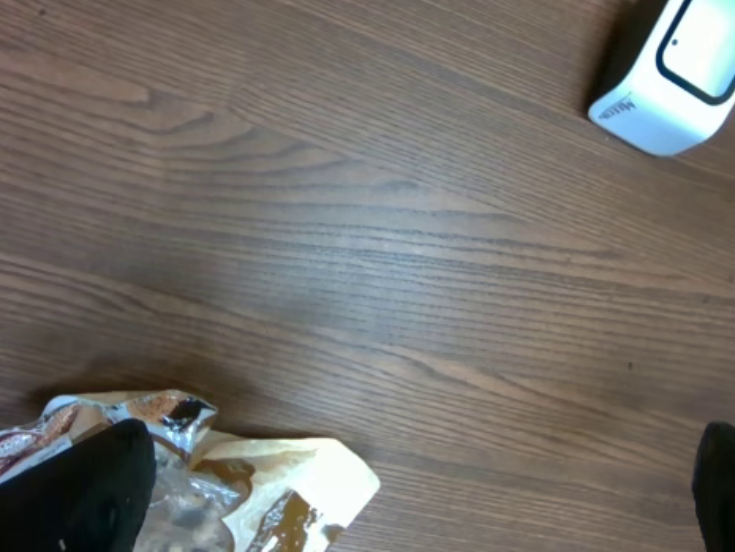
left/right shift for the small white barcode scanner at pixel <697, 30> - right by 19.9 cm
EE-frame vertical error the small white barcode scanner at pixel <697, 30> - up by 6.5 cm
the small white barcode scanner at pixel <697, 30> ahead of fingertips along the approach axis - 33.1 cm
